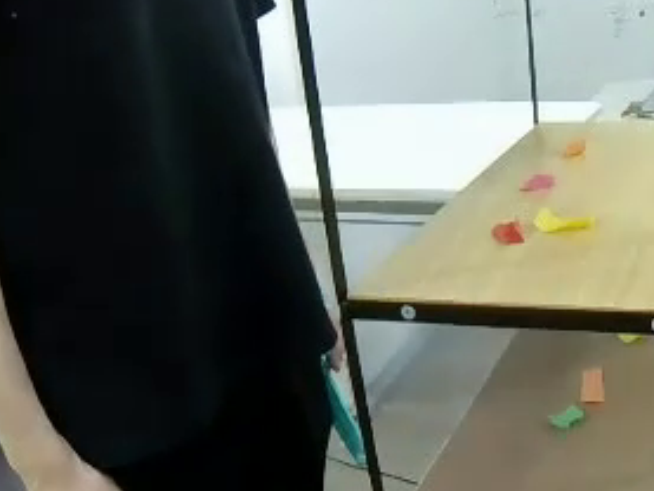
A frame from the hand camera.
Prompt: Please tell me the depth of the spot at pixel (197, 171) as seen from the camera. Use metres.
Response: Its depth is about 0.701 metres.

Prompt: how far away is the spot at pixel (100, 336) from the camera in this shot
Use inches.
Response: It's roughly 25.8 inches from the lens.

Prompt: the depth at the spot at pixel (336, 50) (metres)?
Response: About 2.210 metres from the camera.

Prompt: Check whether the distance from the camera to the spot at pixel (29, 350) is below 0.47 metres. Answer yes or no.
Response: no

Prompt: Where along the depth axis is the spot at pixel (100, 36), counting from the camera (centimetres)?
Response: It's about 61.2 centimetres away.

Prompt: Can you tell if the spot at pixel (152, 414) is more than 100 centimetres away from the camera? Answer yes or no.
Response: no

